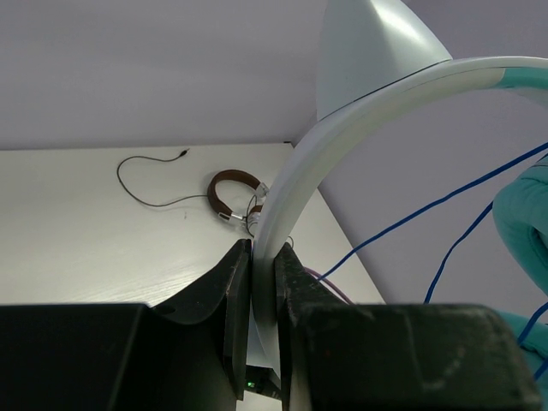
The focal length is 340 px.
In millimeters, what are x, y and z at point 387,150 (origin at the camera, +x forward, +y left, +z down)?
(864, -287, -155)

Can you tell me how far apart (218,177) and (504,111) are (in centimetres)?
62.3

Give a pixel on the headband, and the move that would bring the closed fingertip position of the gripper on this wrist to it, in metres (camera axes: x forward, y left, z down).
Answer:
(342,128), offset (-0.037, -0.028, -0.044)

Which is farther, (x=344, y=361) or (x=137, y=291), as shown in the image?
(x=137, y=291)

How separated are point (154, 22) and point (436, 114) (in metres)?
0.61

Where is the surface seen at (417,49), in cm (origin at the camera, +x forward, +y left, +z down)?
(11.0, -4.7, -5.3)

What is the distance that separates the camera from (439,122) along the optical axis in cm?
76.2

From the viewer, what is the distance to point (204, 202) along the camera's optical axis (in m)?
0.76

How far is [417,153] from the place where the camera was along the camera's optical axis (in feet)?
2.66

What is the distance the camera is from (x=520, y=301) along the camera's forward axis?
70.6 cm

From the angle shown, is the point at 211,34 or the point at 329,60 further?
the point at 211,34

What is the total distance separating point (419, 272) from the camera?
0.85m

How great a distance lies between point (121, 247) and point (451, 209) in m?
0.71

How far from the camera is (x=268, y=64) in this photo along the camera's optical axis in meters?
0.72

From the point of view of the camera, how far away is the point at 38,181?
586 mm

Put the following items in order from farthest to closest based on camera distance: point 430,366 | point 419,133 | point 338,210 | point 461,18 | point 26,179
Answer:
1. point 338,210
2. point 419,133
3. point 461,18
4. point 26,179
5. point 430,366

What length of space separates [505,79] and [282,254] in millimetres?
95

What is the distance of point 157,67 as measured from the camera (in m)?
0.59
